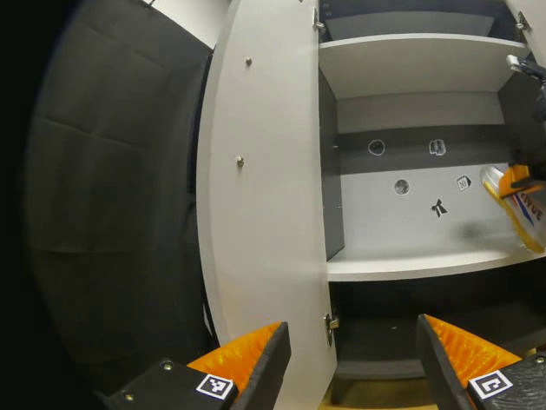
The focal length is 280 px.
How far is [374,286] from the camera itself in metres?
0.60

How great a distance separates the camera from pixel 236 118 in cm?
21.2

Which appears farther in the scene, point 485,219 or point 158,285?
point 158,285

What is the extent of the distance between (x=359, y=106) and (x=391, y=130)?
4.49 inches

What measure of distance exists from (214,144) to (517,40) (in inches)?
26.42

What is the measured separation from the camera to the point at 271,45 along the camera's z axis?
0.875 ft

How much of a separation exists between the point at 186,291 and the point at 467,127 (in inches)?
48.32

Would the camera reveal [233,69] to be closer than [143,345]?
Yes

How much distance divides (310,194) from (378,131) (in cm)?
40.7

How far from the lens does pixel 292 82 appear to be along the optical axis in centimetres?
33.1

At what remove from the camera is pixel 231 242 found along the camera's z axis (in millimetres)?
199

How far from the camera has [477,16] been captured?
39.0 centimetres

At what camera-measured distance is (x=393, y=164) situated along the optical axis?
2.119 ft

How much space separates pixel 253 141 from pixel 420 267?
0.30m

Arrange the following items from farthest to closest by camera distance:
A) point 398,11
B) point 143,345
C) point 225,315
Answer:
point 143,345 > point 398,11 > point 225,315

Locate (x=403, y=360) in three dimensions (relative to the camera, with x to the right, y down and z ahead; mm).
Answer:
(188, 294, 350)

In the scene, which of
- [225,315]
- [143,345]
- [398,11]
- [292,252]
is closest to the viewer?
[225,315]

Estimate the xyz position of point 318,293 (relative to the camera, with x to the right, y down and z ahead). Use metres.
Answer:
(0.056, 0.138, 0.363)

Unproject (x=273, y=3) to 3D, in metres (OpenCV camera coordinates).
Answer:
(-0.023, -0.276, 0.259)

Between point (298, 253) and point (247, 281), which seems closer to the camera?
point (247, 281)

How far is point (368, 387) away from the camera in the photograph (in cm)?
40.5

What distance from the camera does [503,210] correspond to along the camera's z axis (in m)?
0.55

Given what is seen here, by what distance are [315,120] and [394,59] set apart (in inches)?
10.79
